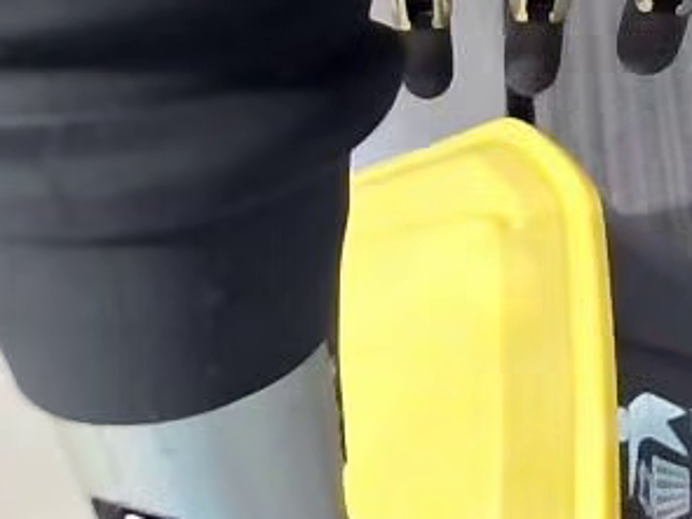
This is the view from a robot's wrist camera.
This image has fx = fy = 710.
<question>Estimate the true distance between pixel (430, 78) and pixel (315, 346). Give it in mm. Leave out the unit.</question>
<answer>116</answer>
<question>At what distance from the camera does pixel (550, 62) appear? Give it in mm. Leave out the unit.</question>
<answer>168</answer>
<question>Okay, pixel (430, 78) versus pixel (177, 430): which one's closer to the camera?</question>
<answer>pixel (177, 430)</answer>
